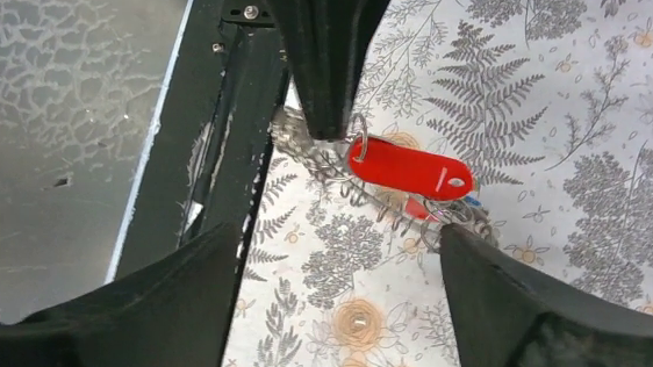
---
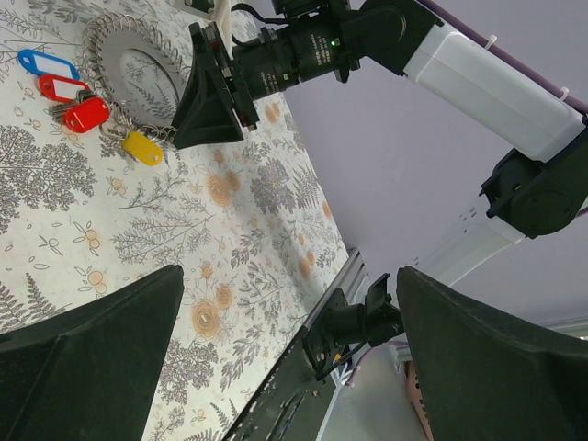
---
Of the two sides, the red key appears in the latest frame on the left.
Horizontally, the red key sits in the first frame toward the right.
